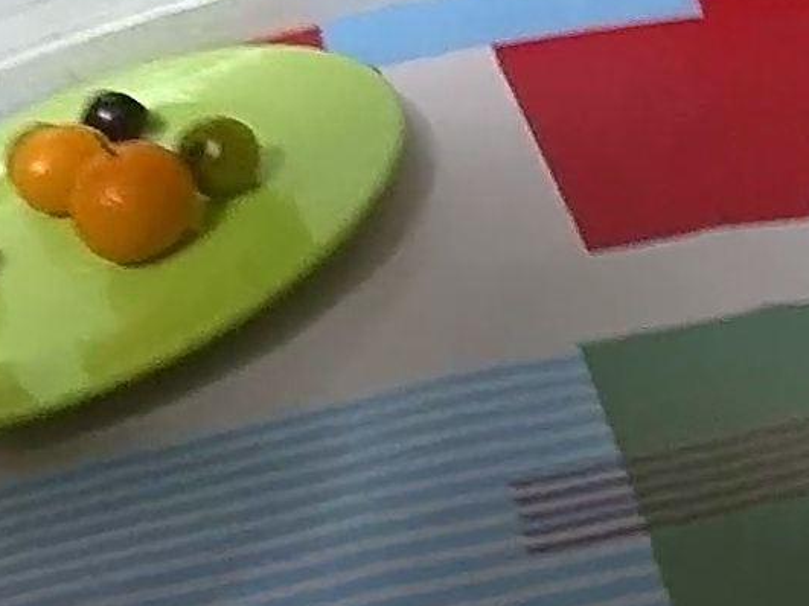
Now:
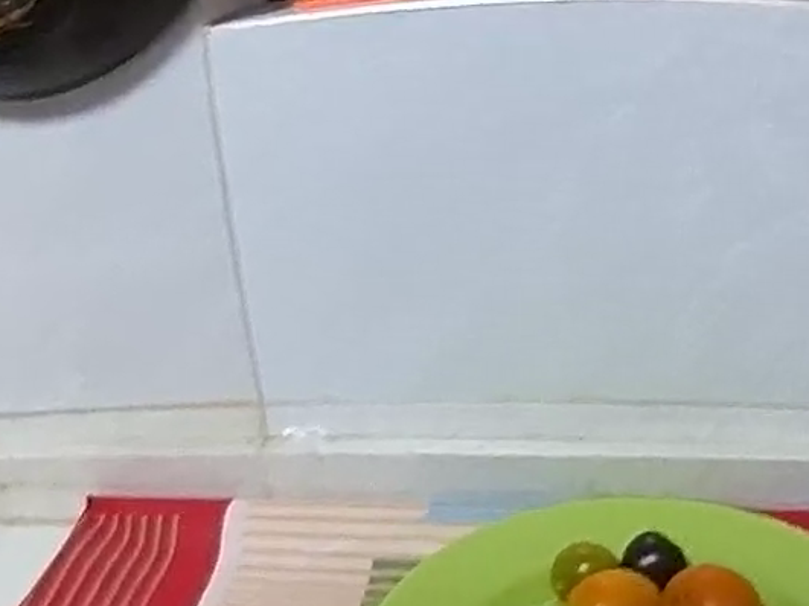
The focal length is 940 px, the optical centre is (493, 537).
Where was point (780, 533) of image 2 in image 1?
[264, 56]
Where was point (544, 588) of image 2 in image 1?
[6, 177]
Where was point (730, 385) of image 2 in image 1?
out of view
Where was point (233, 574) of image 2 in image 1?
out of view
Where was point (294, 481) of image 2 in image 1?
out of view
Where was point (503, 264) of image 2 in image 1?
out of view
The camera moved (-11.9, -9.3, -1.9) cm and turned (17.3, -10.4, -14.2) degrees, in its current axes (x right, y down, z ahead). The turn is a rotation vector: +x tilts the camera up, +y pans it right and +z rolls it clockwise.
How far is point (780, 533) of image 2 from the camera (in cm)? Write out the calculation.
Same point in image 1: (264, 56)
Lens distortion: too large to triangulate
Estimated depth ≈ 40.4 cm
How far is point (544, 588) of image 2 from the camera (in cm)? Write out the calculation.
Same point in image 1: (6, 177)
Lens distortion: too large to triangulate
Estimated depth ≈ 39.9 cm
